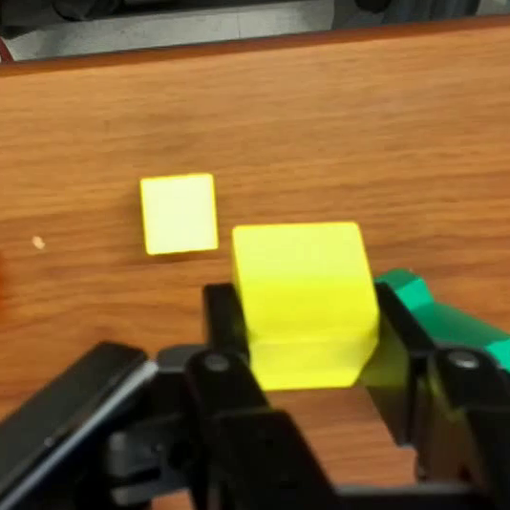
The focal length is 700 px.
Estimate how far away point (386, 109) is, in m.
0.311
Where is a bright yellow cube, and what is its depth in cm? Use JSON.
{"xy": [178, 214], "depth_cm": 28.3}
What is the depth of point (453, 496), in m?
0.096
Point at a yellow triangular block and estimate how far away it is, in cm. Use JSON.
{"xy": [306, 301], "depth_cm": 15.5}
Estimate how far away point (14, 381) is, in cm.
32.3
